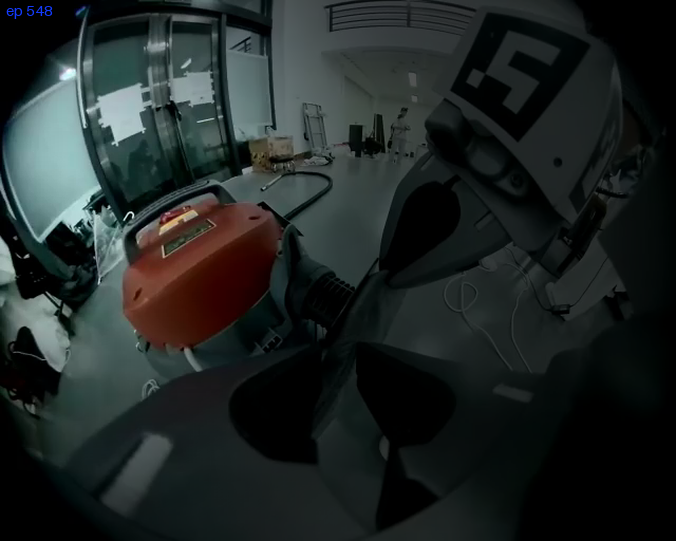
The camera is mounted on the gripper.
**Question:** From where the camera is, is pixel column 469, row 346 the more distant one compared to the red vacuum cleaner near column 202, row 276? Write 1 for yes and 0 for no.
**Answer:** 1

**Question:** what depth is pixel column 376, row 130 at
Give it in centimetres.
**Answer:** 499

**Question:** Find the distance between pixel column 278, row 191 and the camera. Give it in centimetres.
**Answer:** 138

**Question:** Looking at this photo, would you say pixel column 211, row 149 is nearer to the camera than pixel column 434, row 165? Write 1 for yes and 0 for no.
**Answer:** 0

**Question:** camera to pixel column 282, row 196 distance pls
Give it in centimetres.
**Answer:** 130

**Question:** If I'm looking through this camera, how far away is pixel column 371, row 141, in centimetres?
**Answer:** 461

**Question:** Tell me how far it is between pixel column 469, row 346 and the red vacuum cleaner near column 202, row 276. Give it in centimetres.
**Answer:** 74

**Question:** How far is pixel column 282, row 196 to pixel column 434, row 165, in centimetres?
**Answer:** 144

